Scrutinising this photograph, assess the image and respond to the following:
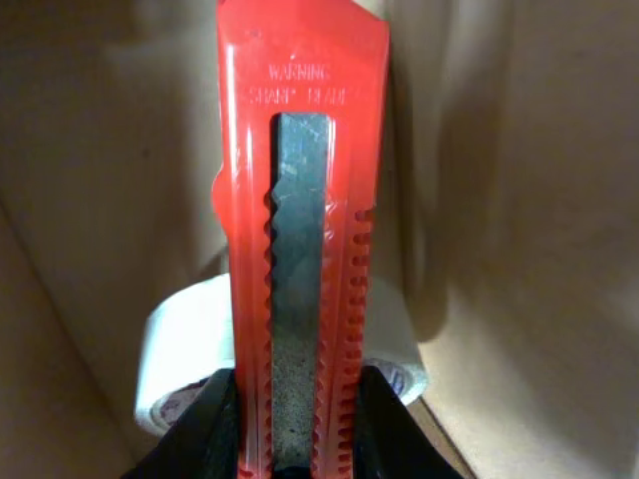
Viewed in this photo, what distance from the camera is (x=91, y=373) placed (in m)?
0.164

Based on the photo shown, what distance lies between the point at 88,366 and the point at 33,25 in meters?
0.121

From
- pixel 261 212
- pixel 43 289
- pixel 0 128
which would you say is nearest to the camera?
pixel 261 212

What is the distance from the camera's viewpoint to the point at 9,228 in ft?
0.424

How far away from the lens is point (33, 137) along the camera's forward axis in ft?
0.386

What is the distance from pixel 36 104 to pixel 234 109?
8.8 cm

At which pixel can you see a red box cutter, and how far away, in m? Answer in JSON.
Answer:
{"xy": [302, 253], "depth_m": 0.070}

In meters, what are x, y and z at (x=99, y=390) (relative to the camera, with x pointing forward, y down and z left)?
(0.169, 0.062, 0.090)

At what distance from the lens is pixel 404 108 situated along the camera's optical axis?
156 millimetres

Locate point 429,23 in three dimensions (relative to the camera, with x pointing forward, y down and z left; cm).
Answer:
(13.4, -6.6, -3.3)

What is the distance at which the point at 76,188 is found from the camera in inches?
5.09

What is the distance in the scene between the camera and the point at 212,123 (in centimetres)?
13.6

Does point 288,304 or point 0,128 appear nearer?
point 288,304

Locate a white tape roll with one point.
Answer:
(179,366)

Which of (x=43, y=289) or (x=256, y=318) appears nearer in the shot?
(x=256, y=318)

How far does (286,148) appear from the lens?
63mm

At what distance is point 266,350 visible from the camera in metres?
0.074

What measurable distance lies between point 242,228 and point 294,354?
26mm

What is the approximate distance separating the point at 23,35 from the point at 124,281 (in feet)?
0.270
